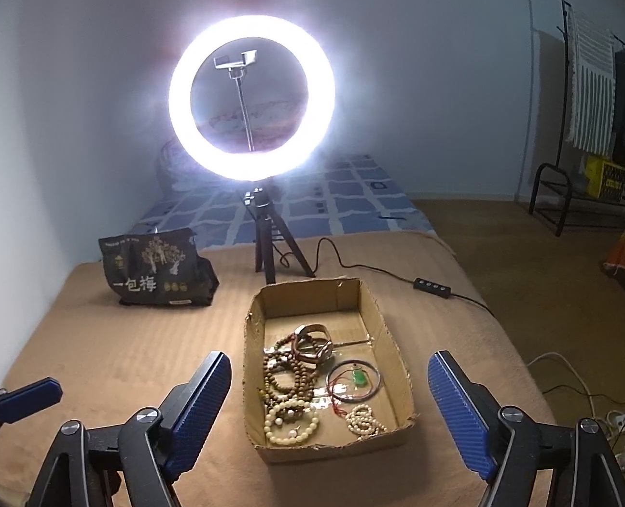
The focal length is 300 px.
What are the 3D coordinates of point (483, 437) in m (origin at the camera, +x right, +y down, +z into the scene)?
(0.047, 0.051, 0.060)

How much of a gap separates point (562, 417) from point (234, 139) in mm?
987

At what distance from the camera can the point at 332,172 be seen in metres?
1.282

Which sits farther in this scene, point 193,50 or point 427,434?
point 193,50

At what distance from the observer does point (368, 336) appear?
0.419 m

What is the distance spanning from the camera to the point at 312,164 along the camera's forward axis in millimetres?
1340

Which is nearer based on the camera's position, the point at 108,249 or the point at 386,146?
the point at 108,249

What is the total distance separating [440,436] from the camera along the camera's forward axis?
0.895 feet

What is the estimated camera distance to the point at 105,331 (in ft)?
1.519

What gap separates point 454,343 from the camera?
39.5 centimetres

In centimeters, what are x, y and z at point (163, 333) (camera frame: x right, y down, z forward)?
(-26.4, 13.6, 46.0)

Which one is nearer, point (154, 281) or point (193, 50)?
point (193, 50)

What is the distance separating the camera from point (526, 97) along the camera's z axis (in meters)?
1.397

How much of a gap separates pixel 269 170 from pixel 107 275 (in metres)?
0.400

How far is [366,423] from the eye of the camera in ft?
0.960

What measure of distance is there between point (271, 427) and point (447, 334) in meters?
0.292

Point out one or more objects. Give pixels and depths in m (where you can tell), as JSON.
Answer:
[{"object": "tripod", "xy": [268, 244], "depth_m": 0.496}, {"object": "green pendant", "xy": [357, 379], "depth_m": 0.356}, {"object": "shallow cardboard box", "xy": [391, 340], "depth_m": 0.340}, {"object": "leather band", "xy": [313, 340]}, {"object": "black snack bag", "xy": [156, 267], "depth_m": 0.500}, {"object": "small white bead strand", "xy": [364, 419]}]

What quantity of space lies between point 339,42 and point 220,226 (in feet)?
4.120
